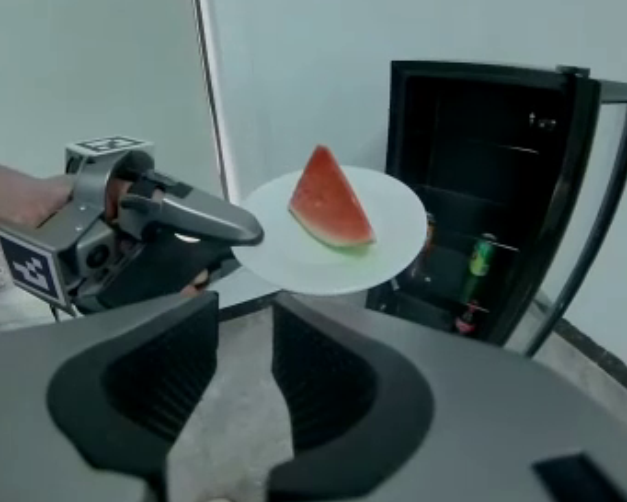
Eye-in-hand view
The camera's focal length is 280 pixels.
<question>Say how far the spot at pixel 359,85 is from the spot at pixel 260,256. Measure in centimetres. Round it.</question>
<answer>94</answer>
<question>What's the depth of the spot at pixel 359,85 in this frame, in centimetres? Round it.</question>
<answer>89</answer>
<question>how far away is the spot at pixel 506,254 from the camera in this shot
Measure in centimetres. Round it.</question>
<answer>72</answer>
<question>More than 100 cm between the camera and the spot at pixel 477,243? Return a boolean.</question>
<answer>False</answer>
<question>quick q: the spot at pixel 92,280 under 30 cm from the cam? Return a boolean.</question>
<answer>True</answer>
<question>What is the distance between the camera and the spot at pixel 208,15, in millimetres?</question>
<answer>571</answer>
